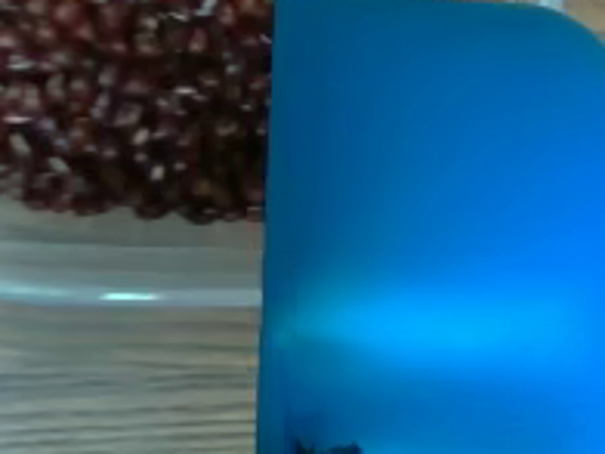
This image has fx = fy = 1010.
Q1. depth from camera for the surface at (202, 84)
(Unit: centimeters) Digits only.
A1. 23.0

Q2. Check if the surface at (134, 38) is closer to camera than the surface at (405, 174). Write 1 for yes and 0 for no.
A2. 0

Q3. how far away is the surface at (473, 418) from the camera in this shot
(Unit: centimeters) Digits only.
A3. 10.9

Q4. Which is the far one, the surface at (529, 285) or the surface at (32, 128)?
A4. surface at (32, 128)

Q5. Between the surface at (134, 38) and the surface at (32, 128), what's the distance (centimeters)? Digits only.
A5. 3.1

